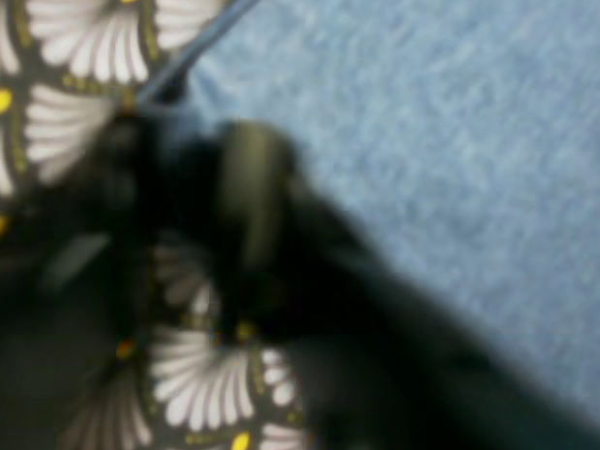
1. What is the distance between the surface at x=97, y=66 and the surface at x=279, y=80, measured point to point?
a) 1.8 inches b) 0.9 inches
a
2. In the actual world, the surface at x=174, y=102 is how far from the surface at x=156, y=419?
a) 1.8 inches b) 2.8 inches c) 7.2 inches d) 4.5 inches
b
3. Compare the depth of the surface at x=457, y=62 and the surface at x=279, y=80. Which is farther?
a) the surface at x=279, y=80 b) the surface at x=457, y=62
b
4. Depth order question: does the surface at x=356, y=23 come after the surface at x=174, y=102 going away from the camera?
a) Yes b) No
a
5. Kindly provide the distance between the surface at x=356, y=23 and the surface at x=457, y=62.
1.4 inches
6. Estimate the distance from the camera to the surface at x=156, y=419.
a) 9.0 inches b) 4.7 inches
b
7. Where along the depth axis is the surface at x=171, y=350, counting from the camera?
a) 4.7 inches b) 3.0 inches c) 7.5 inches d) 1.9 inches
a
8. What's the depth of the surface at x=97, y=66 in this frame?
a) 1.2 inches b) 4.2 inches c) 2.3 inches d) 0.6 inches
b
